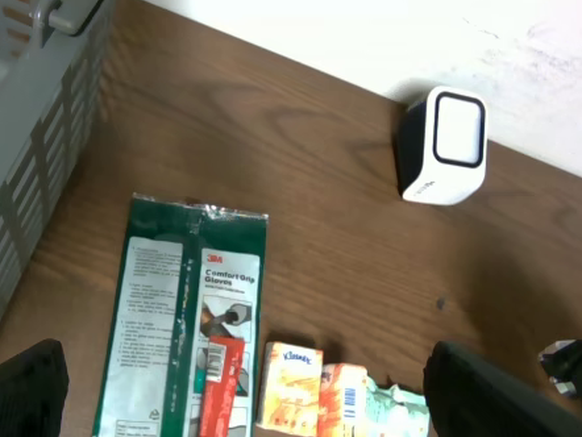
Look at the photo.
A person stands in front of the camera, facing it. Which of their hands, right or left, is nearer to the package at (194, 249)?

right

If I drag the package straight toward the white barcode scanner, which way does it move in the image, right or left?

right

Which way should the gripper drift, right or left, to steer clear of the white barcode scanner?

left

